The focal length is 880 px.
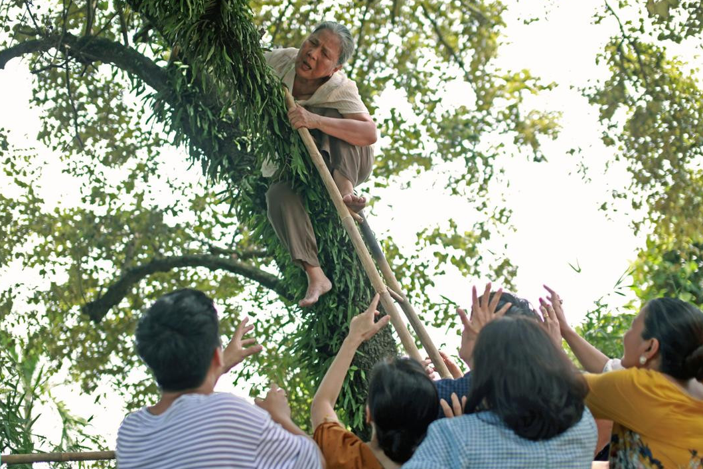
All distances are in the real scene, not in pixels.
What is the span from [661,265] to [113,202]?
5.78 m

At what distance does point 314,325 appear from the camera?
4643 millimetres

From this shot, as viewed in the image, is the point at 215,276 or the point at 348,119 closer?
the point at 348,119

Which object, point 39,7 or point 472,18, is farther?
point 472,18

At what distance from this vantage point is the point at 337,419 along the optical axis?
2.30 metres

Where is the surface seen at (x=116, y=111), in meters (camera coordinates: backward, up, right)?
(-9.10, 1.26, -2.43)

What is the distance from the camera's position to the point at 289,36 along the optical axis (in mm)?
8222

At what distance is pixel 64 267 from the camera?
9.33 metres

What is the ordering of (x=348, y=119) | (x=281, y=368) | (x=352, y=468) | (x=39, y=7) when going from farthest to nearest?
(x=281, y=368)
(x=39, y=7)
(x=348, y=119)
(x=352, y=468)

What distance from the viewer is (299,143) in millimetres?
4049

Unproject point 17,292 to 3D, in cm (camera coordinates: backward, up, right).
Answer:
(-889, -59, -337)

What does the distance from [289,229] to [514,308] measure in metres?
1.80

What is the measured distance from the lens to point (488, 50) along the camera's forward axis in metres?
8.81

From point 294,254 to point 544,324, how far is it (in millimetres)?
1746

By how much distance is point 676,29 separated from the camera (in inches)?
287

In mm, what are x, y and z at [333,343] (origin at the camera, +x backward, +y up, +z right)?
(-4563, -559, -92)

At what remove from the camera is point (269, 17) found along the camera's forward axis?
27.6ft

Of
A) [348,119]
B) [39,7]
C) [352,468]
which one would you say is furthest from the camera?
[39,7]

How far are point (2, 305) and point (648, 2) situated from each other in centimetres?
744

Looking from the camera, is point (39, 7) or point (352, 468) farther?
point (39, 7)

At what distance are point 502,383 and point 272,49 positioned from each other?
2.94 metres

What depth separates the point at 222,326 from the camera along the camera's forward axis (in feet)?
30.0

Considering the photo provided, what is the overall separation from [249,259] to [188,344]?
276 inches
